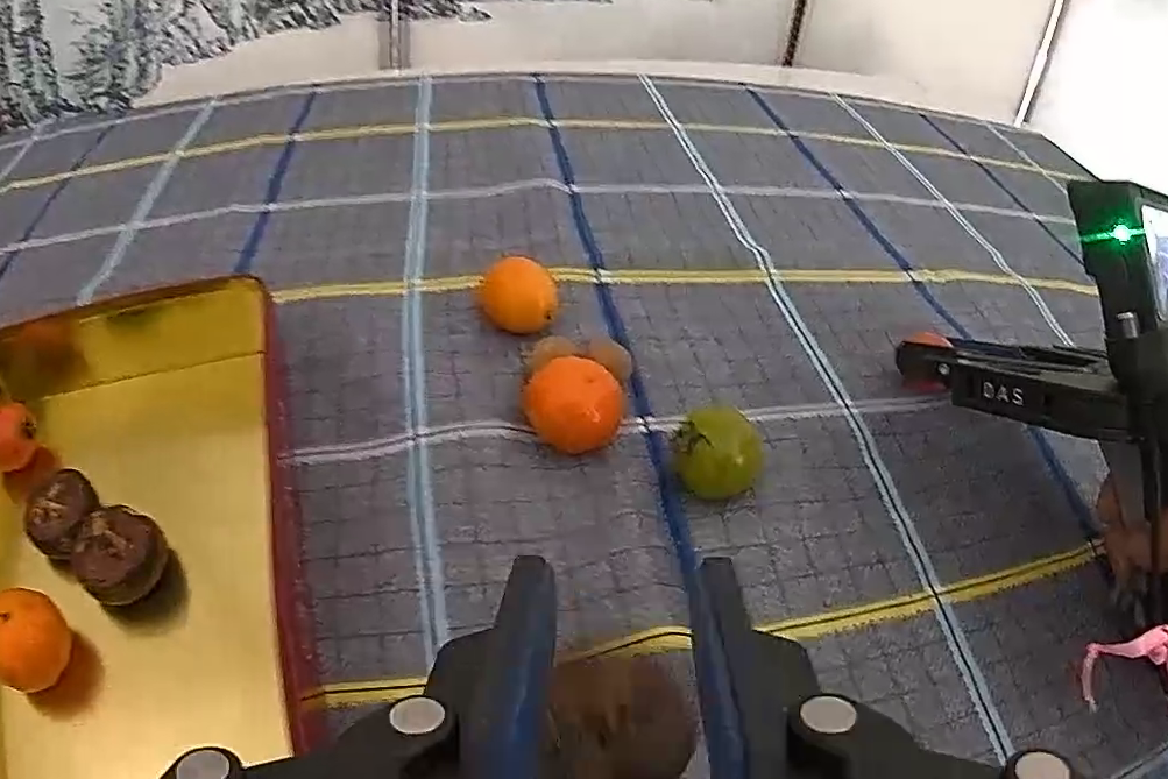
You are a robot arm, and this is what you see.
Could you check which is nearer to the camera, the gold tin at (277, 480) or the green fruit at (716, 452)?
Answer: the gold tin
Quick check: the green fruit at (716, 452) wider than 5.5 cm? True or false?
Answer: false
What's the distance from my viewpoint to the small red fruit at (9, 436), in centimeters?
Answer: 24 cm
